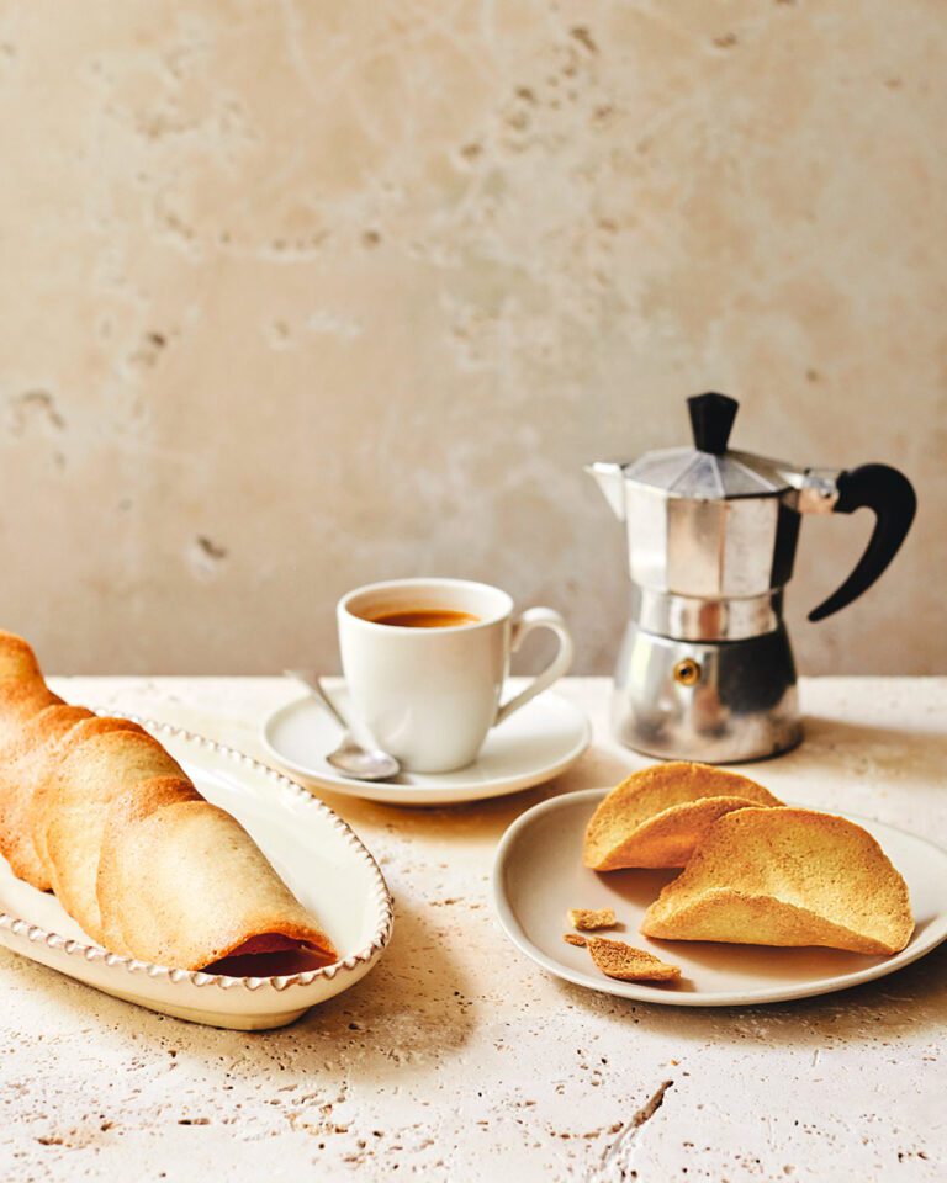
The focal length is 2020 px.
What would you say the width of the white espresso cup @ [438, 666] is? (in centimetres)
Approximately 8.0 cm
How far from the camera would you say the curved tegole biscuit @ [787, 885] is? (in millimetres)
Approximately 689 mm
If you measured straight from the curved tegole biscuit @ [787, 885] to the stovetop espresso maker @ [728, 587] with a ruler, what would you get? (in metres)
Approximately 0.201 m
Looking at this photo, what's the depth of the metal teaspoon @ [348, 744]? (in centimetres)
Approximately 85.7 cm
